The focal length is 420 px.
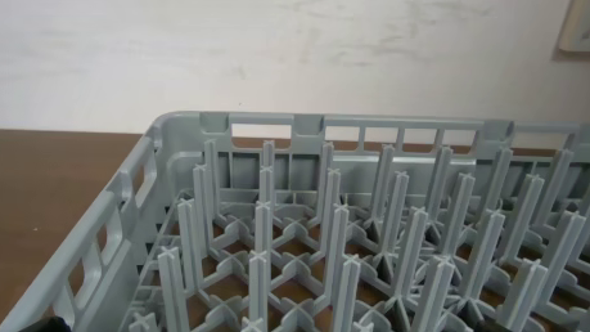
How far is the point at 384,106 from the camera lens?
23.85 inches

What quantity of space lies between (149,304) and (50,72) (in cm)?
44.0

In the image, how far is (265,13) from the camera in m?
0.55

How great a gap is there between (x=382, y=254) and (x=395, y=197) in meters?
0.05

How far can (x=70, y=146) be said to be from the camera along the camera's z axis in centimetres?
57.6

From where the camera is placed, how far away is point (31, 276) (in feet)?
1.12

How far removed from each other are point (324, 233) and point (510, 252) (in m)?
0.16

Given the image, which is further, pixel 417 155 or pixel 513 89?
pixel 513 89

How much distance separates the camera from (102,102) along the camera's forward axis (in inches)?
23.62

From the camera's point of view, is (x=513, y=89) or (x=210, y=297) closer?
(x=210, y=297)

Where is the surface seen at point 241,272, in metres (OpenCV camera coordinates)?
(-0.044, 0.087, 0.335)

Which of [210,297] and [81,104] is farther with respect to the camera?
[81,104]

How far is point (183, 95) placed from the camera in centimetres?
59.6

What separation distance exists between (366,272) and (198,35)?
0.39m

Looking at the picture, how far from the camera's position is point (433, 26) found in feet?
1.83

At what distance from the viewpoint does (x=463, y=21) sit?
0.56 meters

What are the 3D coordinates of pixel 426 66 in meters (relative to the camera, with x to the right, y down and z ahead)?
(0.176, -0.134, 0.582)

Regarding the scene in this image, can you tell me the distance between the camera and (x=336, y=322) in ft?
0.85

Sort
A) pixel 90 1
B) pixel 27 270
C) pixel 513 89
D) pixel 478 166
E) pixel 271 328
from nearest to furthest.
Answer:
pixel 271 328 → pixel 27 270 → pixel 478 166 → pixel 90 1 → pixel 513 89

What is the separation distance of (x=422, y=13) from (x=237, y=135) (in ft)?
0.98

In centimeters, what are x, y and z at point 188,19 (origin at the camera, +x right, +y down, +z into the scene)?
(-14.1, -19.2, 55.1)

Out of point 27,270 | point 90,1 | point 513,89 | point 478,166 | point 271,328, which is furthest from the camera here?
point 513,89

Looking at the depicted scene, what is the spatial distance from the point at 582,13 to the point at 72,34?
2.176ft
